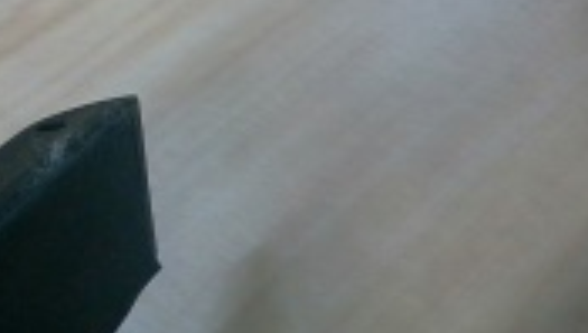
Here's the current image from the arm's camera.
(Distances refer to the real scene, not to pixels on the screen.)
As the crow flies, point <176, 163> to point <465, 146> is 50 millimetres.
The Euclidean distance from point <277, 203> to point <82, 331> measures 48 millimetres.
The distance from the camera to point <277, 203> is 126 millimetres.
